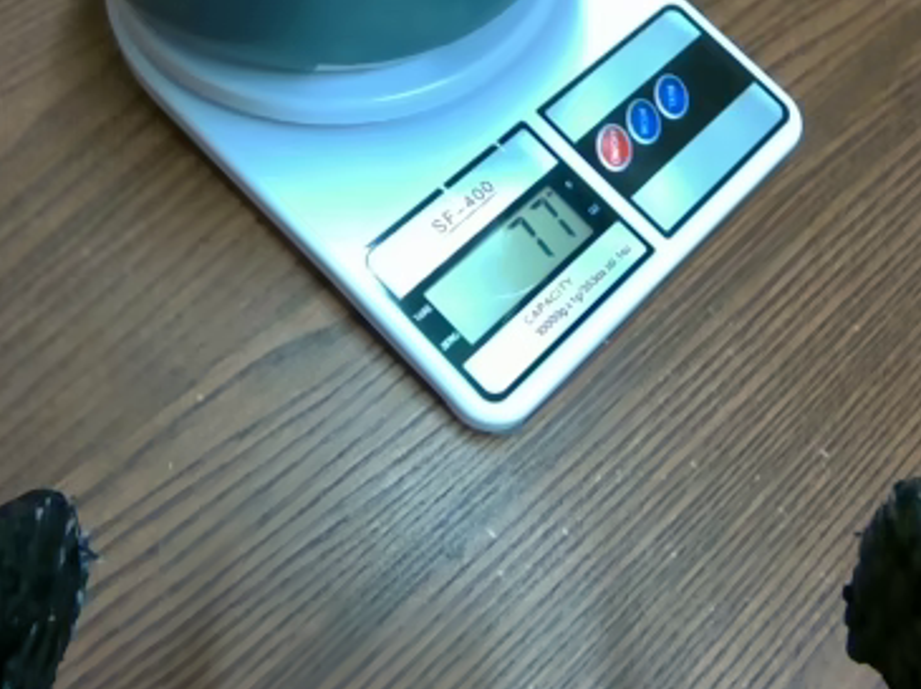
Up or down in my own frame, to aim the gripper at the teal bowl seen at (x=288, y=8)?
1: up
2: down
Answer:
1
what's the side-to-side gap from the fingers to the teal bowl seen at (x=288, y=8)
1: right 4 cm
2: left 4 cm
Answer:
2
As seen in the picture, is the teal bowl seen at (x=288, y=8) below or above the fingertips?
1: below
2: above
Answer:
2
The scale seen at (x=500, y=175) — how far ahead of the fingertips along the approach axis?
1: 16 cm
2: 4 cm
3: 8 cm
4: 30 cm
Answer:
1
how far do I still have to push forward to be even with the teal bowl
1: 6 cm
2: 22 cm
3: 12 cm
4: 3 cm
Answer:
3
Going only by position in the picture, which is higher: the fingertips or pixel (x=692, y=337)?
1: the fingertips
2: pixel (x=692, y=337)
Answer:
2
